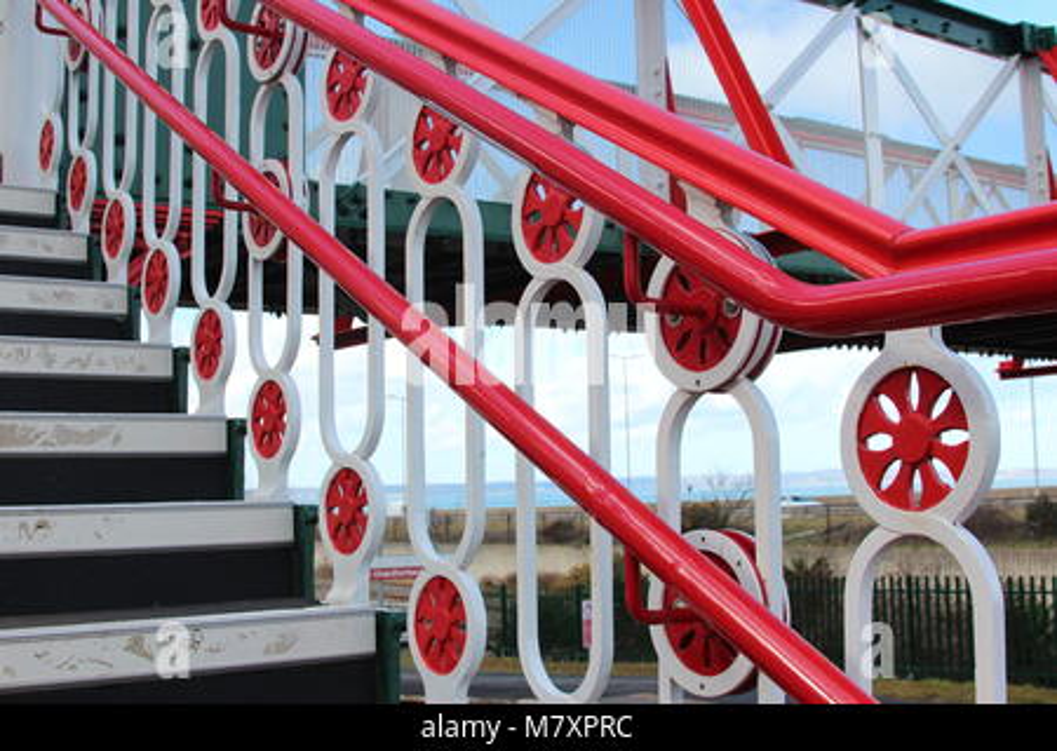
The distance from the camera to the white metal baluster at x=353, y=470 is 9.2 feet.
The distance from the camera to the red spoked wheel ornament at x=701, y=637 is 7.0 feet.
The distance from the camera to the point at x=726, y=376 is 6.8 feet.
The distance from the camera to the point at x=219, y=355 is 11.1 feet.
